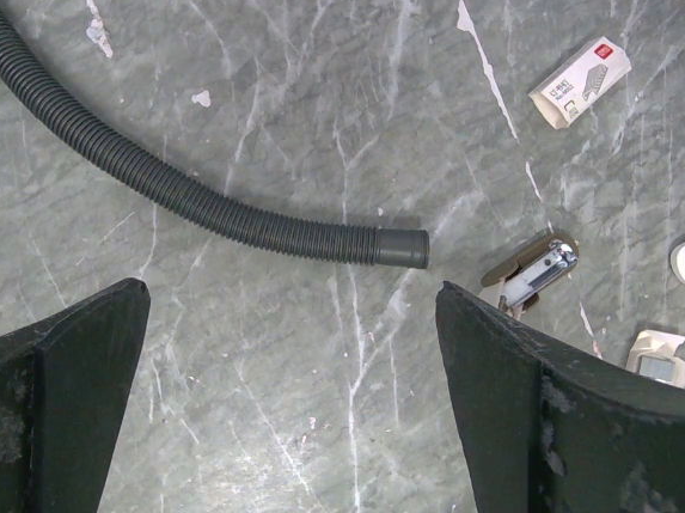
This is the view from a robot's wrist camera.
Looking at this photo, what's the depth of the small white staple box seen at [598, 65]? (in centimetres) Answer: around 31.5 cm
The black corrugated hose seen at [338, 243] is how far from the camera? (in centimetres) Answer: around 31.5 cm
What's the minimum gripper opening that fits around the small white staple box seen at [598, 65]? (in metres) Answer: around 0.029 m
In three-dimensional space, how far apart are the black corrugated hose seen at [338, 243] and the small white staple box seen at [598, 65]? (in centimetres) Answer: around 19.4 cm
